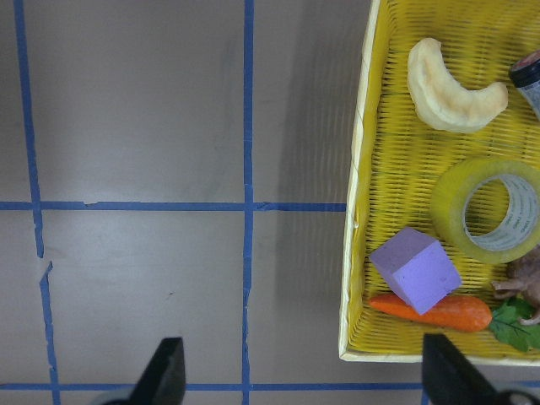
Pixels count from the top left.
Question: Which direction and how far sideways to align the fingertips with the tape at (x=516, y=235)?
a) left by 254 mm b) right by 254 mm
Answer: b) right by 254 mm

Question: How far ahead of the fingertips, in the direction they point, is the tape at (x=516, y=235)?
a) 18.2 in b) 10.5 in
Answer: b) 10.5 in

